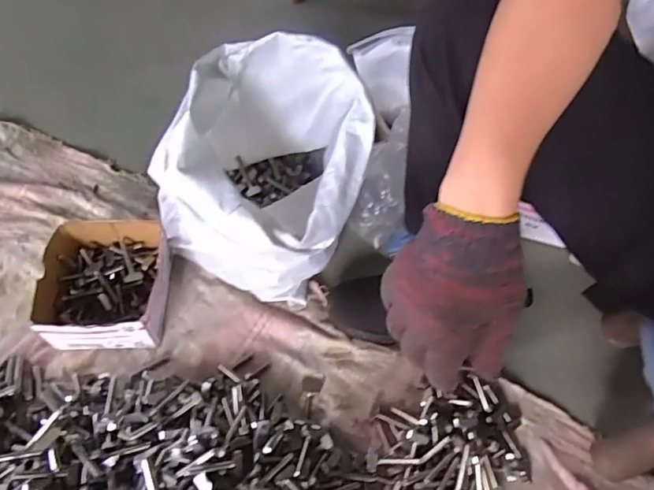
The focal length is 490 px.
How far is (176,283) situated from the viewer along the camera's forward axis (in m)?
0.692

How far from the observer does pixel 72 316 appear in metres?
0.628

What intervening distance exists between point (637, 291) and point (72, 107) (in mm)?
1566

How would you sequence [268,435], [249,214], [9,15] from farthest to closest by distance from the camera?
[9,15] → [268,435] → [249,214]

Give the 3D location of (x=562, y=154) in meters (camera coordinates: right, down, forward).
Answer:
(0.195, -0.076, 0.411)

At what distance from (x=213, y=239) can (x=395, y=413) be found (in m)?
0.317

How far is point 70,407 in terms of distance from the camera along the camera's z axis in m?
0.566

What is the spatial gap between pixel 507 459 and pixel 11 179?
820 mm

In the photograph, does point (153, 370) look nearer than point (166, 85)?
Yes

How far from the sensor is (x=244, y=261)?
2.130ft

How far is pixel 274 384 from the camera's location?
622 millimetres

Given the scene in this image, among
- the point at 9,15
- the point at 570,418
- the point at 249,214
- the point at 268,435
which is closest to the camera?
the point at 249,214

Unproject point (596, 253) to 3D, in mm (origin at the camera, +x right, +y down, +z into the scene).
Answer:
(239, 7, 439)

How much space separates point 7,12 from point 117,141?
455mm

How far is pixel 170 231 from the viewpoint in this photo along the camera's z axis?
0.715 m

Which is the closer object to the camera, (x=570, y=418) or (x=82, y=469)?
(x=82, y=469)

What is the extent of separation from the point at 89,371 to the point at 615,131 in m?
0.627

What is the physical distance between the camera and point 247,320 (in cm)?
66.1

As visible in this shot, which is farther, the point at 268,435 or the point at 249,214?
the point at 268,435

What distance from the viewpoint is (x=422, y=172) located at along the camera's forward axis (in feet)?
1.757

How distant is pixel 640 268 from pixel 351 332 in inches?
13.40

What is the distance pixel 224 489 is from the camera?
530mm

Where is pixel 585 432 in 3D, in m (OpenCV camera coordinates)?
(0.319, 0.231, 0.609)
